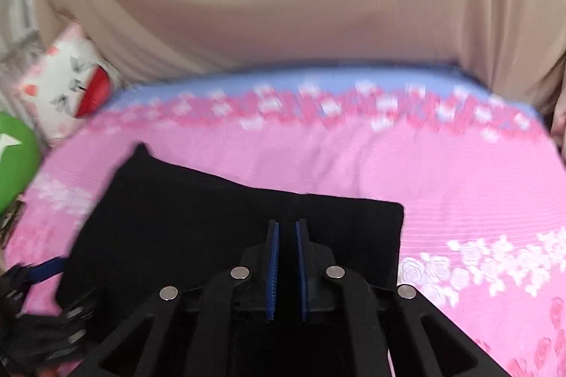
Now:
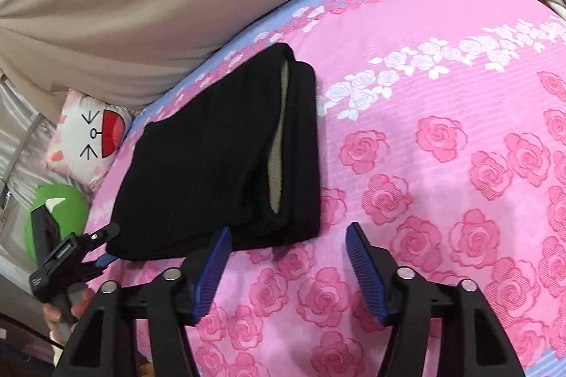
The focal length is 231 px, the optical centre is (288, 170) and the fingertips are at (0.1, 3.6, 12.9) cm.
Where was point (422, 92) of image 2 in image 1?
[480, 308]
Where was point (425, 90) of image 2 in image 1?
[482, 309]
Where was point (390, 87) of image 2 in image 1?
[459, 293]
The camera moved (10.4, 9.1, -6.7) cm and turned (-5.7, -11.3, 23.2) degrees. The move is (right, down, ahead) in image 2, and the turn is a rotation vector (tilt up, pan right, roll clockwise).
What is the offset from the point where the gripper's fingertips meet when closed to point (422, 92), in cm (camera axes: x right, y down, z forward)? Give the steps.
Same point in image 1: (480, 308)
Lens distortion: too large to triangulate
Depth ≈ 15.0 cm
Right of the camera ≈ 10.4 cm
Down from the camera ≈ -6.1 cm
Offset = (right, down, depth) - fingertips = (10.4, -6.1, 15.0) - (0.1, 3.6, 12.9) = (10.3, -9.7, 2.1) cm
Is that point where the fingertips would close? no
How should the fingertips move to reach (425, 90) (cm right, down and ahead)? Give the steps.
Same point in image 1: (482, 309)
Lens distortion: too large to triangulate
Depth ≈ 14.9 cm
Right of the camera ≈ 10.7 cm
Down from the camera ≈ -6.2 cm
Offset = (right, down, depth) - fingertips = (10.7, -6.2, 14.9) - (0.1, 3.6, 12.9) = (10.6, -9.8, 2.0) cm
Is that point where the fingertips would close? no
